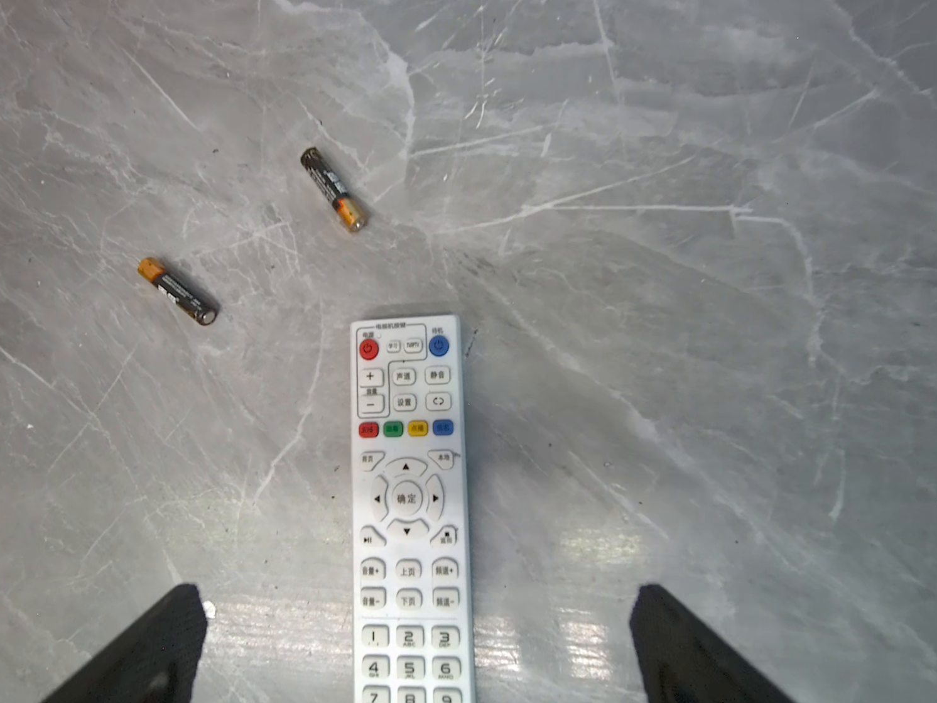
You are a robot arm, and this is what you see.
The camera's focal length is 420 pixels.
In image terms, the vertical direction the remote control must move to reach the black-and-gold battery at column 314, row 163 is up.
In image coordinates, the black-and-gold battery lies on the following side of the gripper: left.
